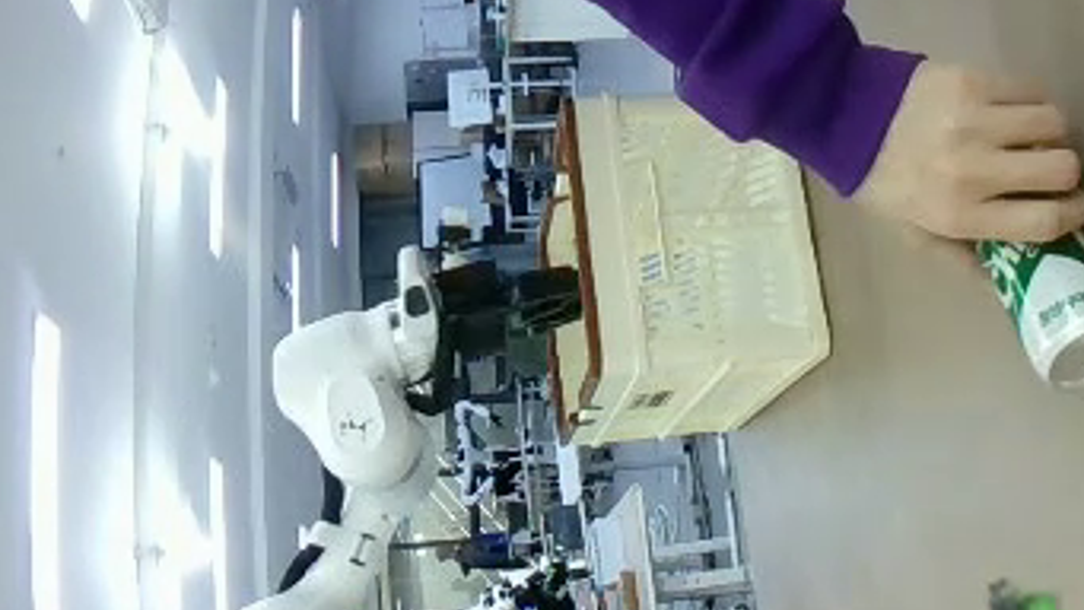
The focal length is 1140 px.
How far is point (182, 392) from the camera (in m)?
4.650
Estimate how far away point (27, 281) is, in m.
3.169
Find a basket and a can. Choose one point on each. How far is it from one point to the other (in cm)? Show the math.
Basket: pixel (681, 223), depth ≈ 96.4 cm
Can: pixel (1076, 335), depth ≈ 50.6 cm
Offset across the image ≈ 20.7 cm
Depth offset = 96.4 - 50.6 = 45.8 cm
Total distance = √(offset across the image² + depth offset²) = √(20.7² + 45.8²) = 50.3 cm
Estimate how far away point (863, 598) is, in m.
0.930
